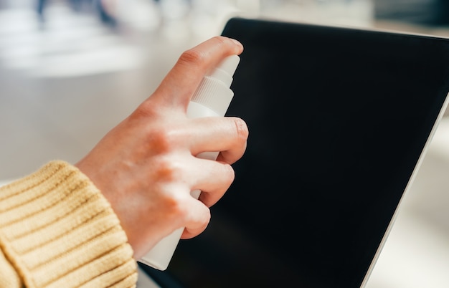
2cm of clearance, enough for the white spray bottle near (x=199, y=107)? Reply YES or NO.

NO

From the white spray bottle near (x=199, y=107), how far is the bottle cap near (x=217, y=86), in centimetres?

1.9cm

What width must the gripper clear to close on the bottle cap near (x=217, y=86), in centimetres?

2.2cm

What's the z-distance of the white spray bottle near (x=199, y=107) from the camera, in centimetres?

42.3cm

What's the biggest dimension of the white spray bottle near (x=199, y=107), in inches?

5.7in

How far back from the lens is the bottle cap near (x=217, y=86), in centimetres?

42.9cm

